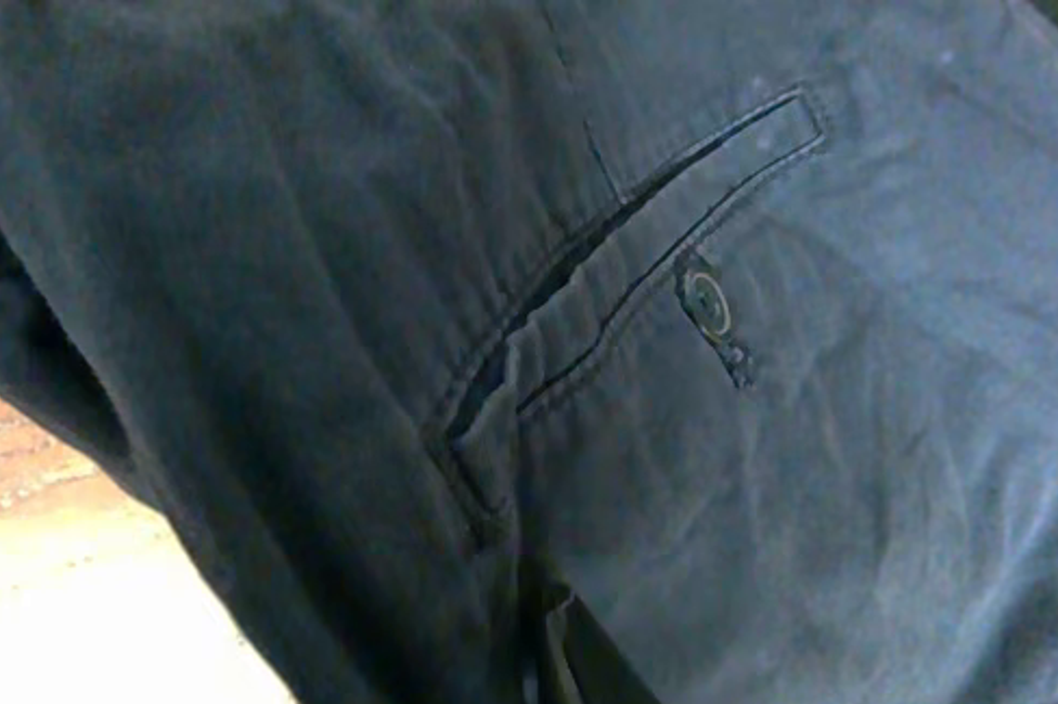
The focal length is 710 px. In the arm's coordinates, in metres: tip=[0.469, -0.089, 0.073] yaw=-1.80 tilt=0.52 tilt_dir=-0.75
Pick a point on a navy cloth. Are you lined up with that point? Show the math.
Navy cloth: at (649, 295)
Spot straight below the gripper: (400, 554)
Error right in the picture ~ 0.061 m
Error up in the picture ~ 0.057 m
Picture right, in the arm's axes = (cos(yaw), sin(yaw)) = (cos(-1.80), sin(-1.80)) = (-0.227, -0.974)
Picture up, in the arm's axes = (-sin(yaw), cos(yaw)) = (0.974, -0.227)
Move = error right * picture right + error up * picture up = 0.061 * (-0.227, -0.974) + 0.057 * (0.974, -0.227) = (0.042, -0.072) m
Target = tip + move = (0.469, -0.089) + (0.042, -0.072) = (0.511, -0.161) m
Length of the move = sqrt(0.042**2 + (-0.072)**2) = 0.083 m
Lined up (within 0.02 m)? 0.083 >= 0.02, so no
